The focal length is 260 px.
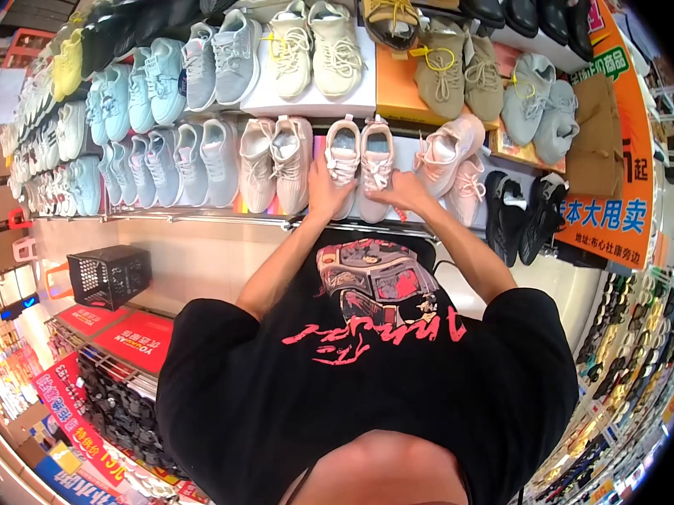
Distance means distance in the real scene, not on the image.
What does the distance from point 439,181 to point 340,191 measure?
219 mm

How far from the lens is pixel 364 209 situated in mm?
594

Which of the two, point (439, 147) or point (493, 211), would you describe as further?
point (493, 211)

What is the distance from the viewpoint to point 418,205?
0.47m

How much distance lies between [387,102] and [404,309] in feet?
1.35

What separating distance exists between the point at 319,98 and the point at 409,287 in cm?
40.9

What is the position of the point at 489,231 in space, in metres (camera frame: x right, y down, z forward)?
(0.394, -0.054, 0.585)

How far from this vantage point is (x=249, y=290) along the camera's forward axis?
16.76 inches

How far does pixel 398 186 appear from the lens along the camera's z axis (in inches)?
20.06

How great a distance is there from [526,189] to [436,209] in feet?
1.23

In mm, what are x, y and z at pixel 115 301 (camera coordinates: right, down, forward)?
(-1475, 334, 1239)

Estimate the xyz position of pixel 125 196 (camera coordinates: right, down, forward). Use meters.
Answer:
(-0.711, -0.194, 0.645)

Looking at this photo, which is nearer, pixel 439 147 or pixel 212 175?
pixel 439 147

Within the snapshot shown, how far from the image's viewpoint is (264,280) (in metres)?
0.44

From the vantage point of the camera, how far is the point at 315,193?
0.51 meters

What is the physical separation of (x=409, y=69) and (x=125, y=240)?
2.34 m

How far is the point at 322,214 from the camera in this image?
0.50m

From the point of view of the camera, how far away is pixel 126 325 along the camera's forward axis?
4.435 ft

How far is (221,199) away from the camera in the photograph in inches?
24.69

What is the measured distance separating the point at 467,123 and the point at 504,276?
0.967 feet
